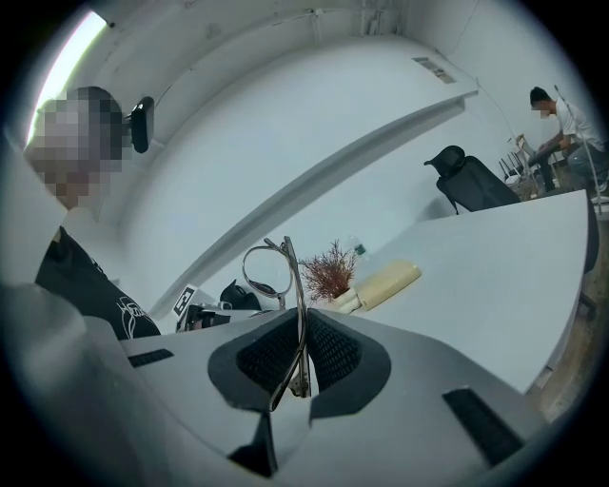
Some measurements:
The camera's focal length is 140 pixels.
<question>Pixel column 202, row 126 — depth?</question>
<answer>106.3 cm</answer>
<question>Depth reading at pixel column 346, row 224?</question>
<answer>98.6 cm</answer>
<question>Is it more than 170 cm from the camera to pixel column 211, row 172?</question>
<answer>no</answer>
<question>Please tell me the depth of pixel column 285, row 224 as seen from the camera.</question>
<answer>105.9 cm</answer>
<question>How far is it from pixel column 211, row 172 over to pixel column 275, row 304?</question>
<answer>121.7 cm</answer>
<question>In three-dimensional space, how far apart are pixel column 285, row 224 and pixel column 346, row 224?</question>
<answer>44.3 cm</answer>
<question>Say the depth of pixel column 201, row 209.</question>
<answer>104.7 cm</answer>
